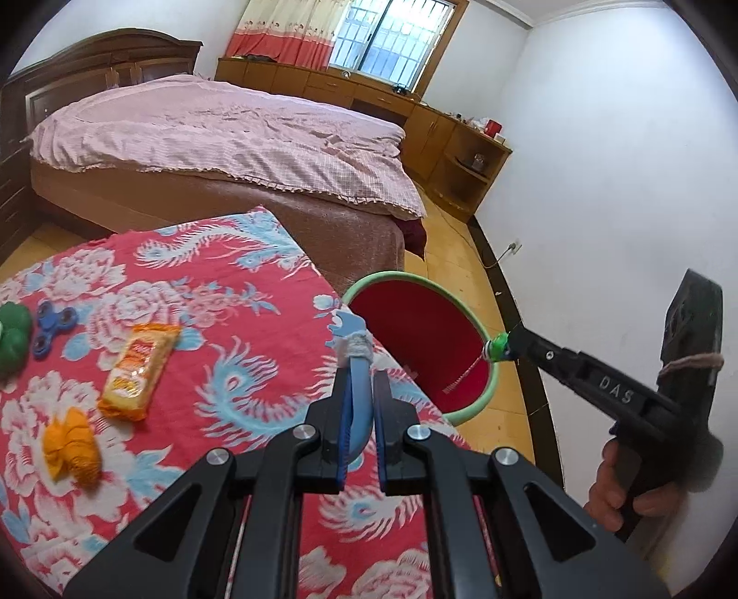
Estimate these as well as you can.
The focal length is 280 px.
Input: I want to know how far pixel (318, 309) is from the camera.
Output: Somewhere near 12.3 inches.
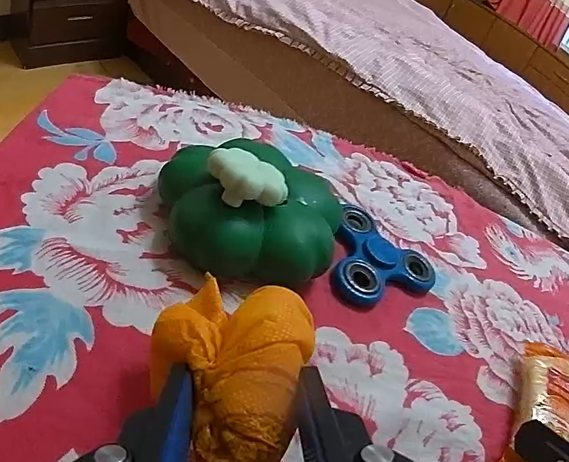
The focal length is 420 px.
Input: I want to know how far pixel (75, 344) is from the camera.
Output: Somewhere near 5.5 inches.
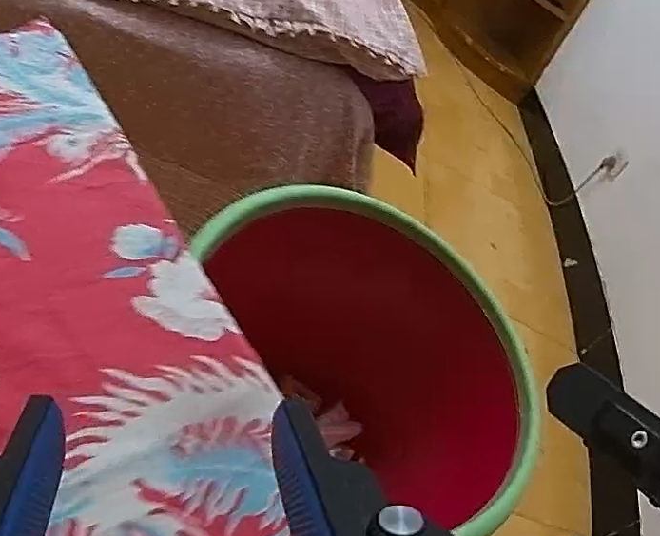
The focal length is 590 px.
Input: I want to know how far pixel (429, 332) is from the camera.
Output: Somewhere near 17.3 inches.
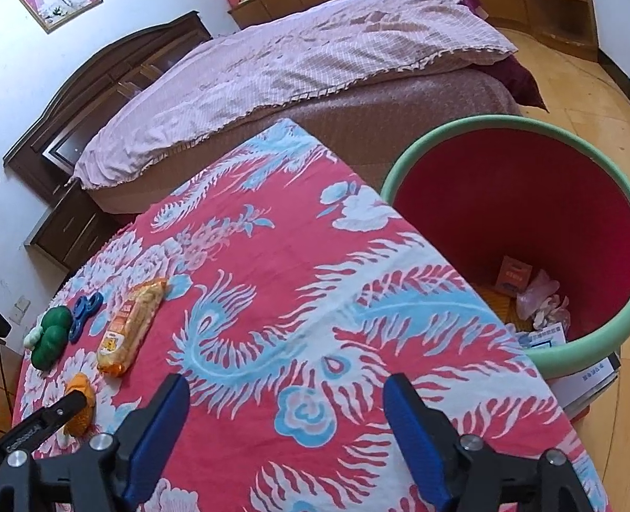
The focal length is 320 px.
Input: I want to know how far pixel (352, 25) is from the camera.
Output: Somewhere near 34.9 inches.
